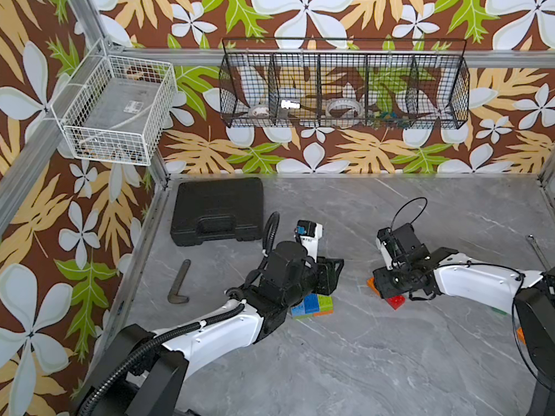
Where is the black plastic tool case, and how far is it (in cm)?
(200, 211), 105.5 cm
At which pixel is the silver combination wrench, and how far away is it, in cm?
(530, 237), 109.1 cm
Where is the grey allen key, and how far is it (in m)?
(174, 296), 0.973 m
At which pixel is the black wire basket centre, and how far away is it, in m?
(397, 83), 0.986 m
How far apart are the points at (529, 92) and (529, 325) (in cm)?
75.9
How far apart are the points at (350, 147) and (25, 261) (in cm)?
81.2
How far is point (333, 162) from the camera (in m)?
1.243
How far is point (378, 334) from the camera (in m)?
0.924
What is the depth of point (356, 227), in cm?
111.3
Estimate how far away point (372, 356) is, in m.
0.888
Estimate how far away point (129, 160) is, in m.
0.821
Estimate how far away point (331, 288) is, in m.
0.786
